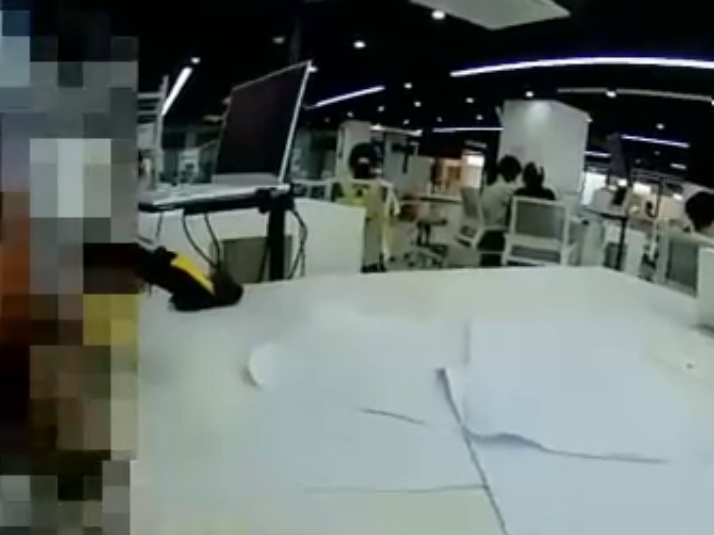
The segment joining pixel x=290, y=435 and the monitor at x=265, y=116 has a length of 749 millimetres.
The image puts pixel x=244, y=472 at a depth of 246 millimetres.
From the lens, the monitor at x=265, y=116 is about 884 millimetres away.
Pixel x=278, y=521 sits 205 millimetres from the camera.
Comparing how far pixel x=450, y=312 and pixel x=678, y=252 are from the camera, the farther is pixel x=678, y=252.
